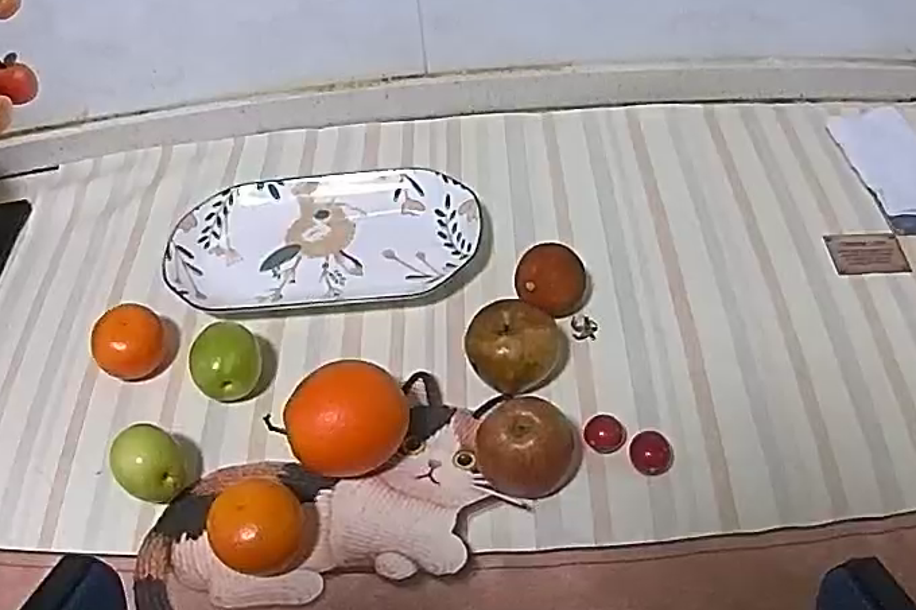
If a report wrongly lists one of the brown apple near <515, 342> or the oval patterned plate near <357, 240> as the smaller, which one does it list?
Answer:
The oval patterned plate
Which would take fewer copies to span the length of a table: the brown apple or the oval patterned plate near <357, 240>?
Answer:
The oval patterned plate
